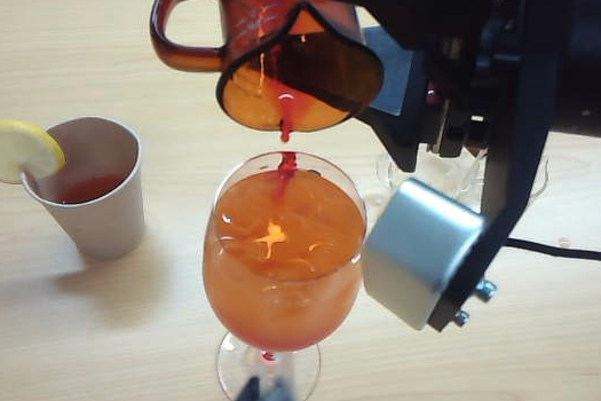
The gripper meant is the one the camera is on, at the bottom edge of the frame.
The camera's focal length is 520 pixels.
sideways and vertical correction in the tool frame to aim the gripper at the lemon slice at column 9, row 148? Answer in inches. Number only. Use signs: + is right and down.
[-7.3, 2.2]
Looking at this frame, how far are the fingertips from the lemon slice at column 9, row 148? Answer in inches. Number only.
11.9
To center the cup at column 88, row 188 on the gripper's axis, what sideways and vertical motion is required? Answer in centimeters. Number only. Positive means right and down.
[-16.9, 11.4]
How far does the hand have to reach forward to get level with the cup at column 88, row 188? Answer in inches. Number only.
11.3
